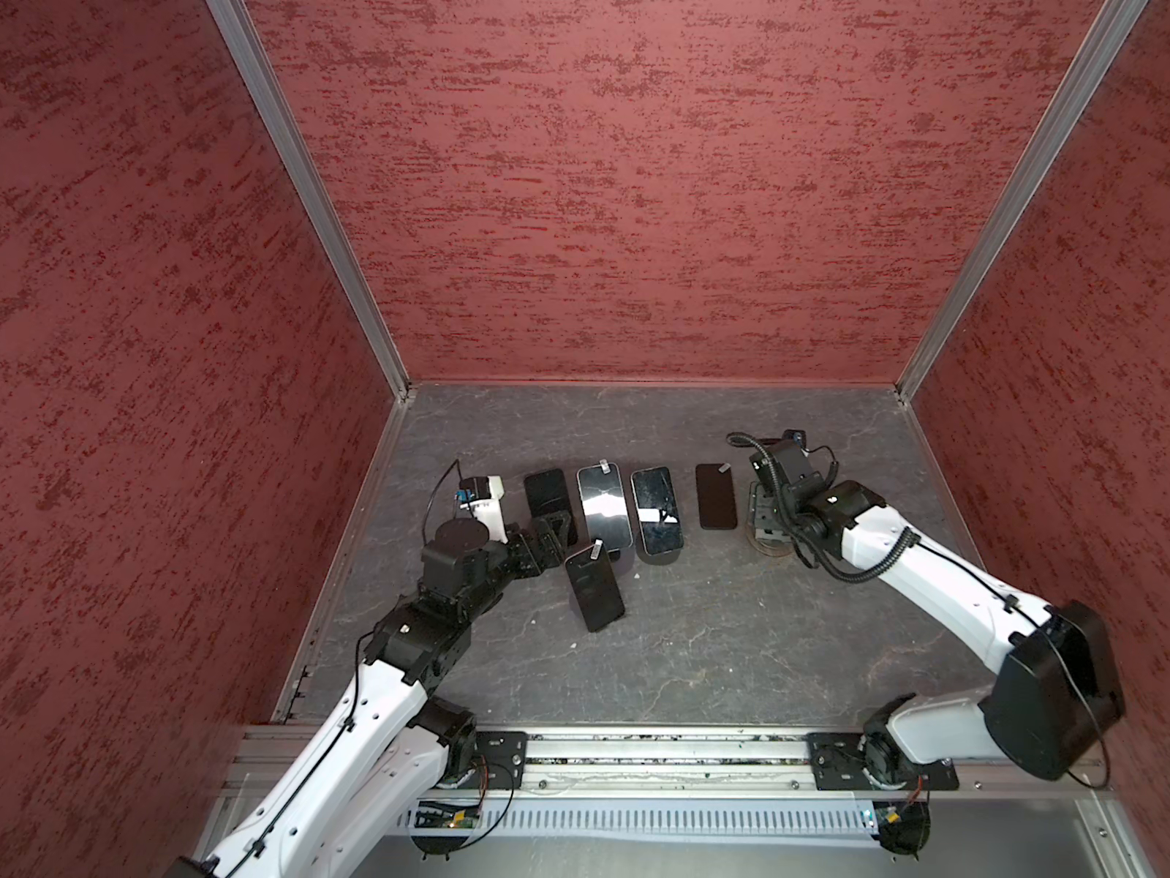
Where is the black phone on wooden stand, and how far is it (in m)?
(547, 495), 0.916 m
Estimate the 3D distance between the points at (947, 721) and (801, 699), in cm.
29.0
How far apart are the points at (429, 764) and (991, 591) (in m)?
0.619
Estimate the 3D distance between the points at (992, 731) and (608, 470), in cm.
60.1
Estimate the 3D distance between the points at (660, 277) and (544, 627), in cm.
67.9
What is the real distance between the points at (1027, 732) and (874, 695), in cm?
42.4
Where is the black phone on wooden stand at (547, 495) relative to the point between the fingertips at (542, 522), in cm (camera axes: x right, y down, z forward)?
-1.5, -2.3, 14.0
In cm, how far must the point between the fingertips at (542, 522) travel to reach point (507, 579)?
12.9
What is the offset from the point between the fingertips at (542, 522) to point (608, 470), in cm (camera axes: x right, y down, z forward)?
9.1, -6.8, 13.0
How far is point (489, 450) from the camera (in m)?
1.113
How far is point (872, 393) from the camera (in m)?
1.231
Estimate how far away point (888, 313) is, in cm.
111.2
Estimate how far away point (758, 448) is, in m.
0.655
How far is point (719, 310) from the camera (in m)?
1.097
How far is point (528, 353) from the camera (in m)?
1.194
